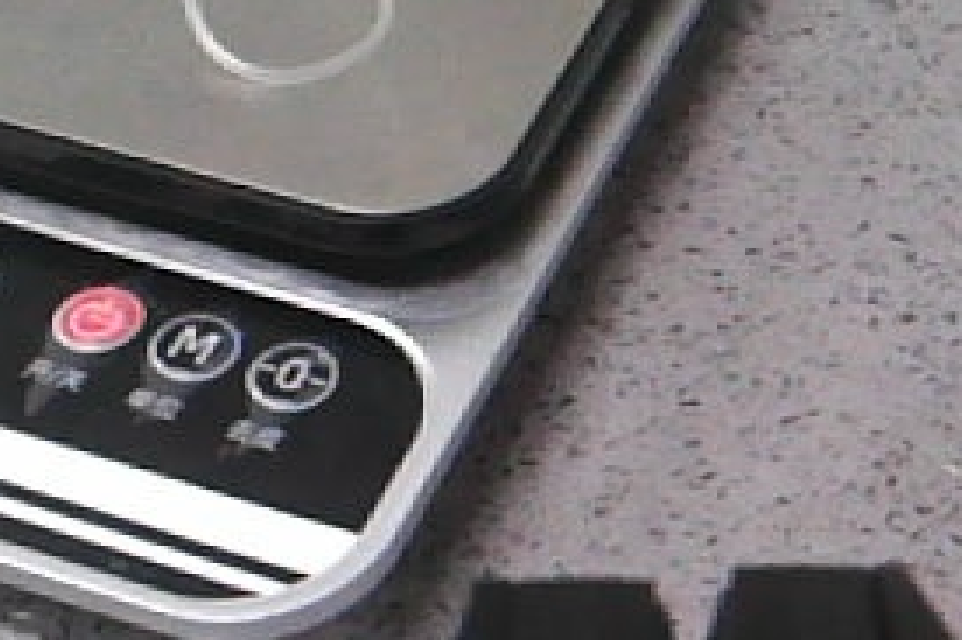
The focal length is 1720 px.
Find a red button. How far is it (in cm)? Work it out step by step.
Position in the image: (96, 320)
Opposite edges: (54, 320), (145, 320)
Size in the image = 145 - 54 = 91 px
Physical size ≈ 1.2 cm
Depth = focal length · physical size / size in the image = 1720 · 1.2 / 91 = 22.7 cm
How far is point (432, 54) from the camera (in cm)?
26.4
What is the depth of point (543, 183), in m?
0.263
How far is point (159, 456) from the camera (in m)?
0.222
